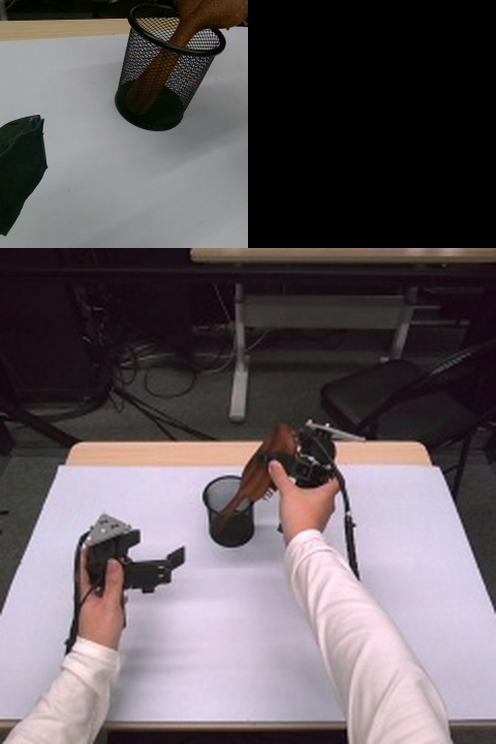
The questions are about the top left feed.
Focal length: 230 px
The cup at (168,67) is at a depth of 18.6 cm.
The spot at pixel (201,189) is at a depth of 20.3 cm.
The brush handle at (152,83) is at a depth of 20.2 cm.
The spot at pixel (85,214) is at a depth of 17.1 cm.
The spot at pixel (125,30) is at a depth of 43.1 cm.
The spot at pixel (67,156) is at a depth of 20.2 cm.
